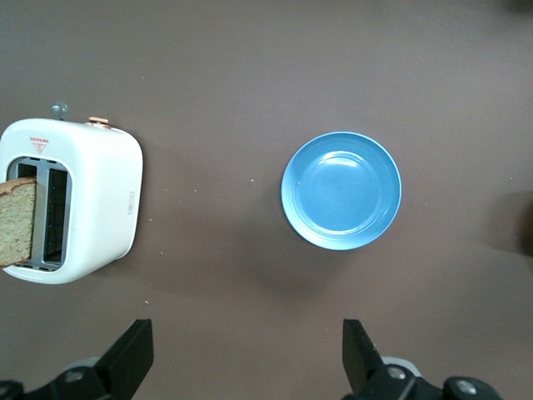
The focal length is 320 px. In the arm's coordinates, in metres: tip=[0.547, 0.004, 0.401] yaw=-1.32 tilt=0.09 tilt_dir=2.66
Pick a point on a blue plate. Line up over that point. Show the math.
Blue plate: pixel (341, 185)
Where the gripper would land: (278, 202)
Offset right in the picture: about 0.110 m
Offset up in the picture: about 0.029 m
Picture right, in the arm's axes = (cos(yaw), sin(yaw)) = (cos(-1.32), sin(-1.32)) = (0.248, -0.969)
Picture up, in the arm's axes = (-sin(yaw), cos(yaw)) = (0.969, 0.248)
Move = offset right * picture right + offset up * picture up = 0.110 * (0.248, -0.969) + 0.029 * (0.969, 0.248) = (0.055, -0.099) m
Goal = tip + move = (0.547, 0.004) + (0.055, -0.099) = (0.602, -0.095) m
Length of the move = sqrt(0.055^2 + (-0.099)^2) = 0.113 m
Lined up already (within 0.02 m)? 0.113 >= 0.02, so no
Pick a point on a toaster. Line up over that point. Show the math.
Toaster: pixel (86, 166)
Where the gripper would land: (278, 202)
Offset right in the picture: about -0.242 m
Offset up in the picture: about 0.073 m
Picture right, in the arm's axes = (cos(yaw), sin(yaw)) = (cos(-1.32), sin(-1.32)) = (0.248, -0.969)
Picture up, in the arm's axes = (-sin(yaw), cos(yaw)) = (0.969, 0.248)
Move = offset right * picture right + offset up * picture up = -0.242 * (0.248, -0.969) + 0.073 * (0.969, 0.248) = (0.011, 0.253) m
Goal = tip + move = (0.547, 0.004) + (0.011, 0.253) = (0.558, 0.257) m
Length of the move = sqrt(0.011^2 + 0.253^2) = 0.253 m
Lined up already (within 0.02 m)? 0.253 >= 0.02, so no
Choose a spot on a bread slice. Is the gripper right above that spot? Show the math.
Bread slice: pixel (17, 192)
Where the gripper would land: (278, 202)
Offset right in the picture: about -0.315 m
Offset up in the picture: about 0.045 m
Picture right, in the arm's axes = (cos(yaw), sin(yaw)) = (cos(-1.32), sin(-1.32)) = (0.248, -0.969)
Picture up, in the arm's axes = (-sin(yaw), cos(yaw)) = (0.969, 0.248)
Move = offset right * picture right + offset up * picture up = -0.315 * (0.248, -0.969) + 0.045 * (0.969, 0.248) = (-0.035, 0.316) m
Goal = tip + move = (0.547, 0.004) + (-0.035, 0.316) = (0.512, 0.320) m
Length of the move = sqrt((-0.035)^2 + 0.316^2) = 0.318 m
Lined up (within 0.02 m)? 0.318 >= 0.02, so no
